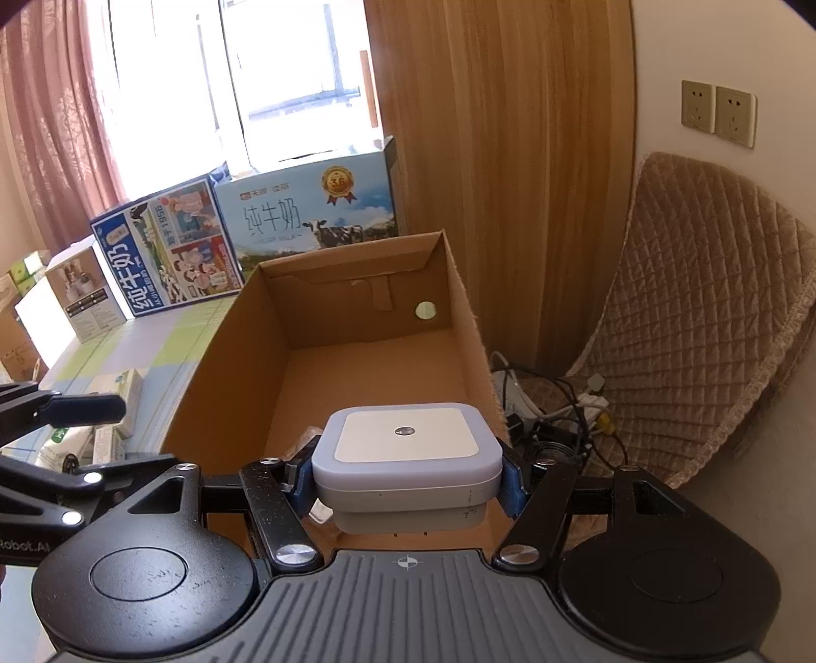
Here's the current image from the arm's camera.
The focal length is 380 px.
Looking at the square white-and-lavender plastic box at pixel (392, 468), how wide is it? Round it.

5 centimetres.

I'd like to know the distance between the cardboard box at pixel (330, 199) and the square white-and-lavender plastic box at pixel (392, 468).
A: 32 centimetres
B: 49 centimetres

B

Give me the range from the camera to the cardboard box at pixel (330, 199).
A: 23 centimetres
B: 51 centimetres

B

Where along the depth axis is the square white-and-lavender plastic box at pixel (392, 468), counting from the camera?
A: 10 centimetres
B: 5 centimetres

A

